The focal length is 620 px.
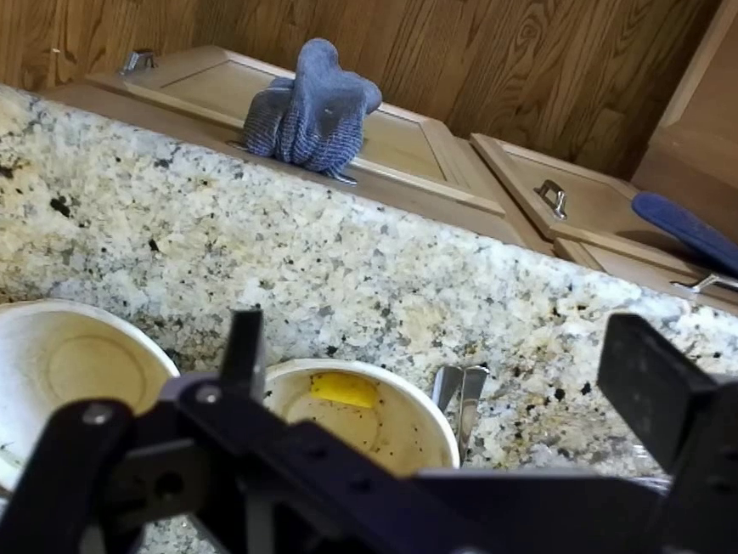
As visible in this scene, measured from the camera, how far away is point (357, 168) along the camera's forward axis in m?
0.702

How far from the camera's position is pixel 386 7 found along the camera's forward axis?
4.303 ft

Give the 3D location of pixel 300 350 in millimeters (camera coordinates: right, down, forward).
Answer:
(-58, 62, 521)

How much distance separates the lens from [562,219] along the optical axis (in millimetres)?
798

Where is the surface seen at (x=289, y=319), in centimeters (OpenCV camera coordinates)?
(-6.6, 3.5, 51.0)

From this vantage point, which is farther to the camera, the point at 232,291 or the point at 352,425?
the point at 352,425

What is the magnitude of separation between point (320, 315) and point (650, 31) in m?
1.176

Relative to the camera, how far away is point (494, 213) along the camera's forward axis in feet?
2.423

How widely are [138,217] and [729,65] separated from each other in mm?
1082

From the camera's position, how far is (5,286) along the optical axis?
501mm

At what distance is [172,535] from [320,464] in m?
0.585

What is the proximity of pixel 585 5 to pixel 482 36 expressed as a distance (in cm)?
21.2

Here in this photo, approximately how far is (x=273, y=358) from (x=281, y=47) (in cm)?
98.5

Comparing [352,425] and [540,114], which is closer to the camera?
[352,425]

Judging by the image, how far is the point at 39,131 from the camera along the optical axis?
45.2 centimetres

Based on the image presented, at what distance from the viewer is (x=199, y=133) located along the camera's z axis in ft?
2.013

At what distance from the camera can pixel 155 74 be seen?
0.827 meters

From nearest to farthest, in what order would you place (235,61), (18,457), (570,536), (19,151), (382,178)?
1. (570,536)
2. (19,151)
3. (18,457)
4. (382,178)
5. (235,61)

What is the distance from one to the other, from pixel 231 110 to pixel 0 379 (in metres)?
0.422

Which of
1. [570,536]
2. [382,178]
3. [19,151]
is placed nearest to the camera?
[570,536]

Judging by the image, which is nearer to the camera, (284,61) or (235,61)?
(235,61)

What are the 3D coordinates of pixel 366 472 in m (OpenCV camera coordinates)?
(0.000, 0.027, 0.088)

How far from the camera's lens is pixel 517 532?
0.282ft
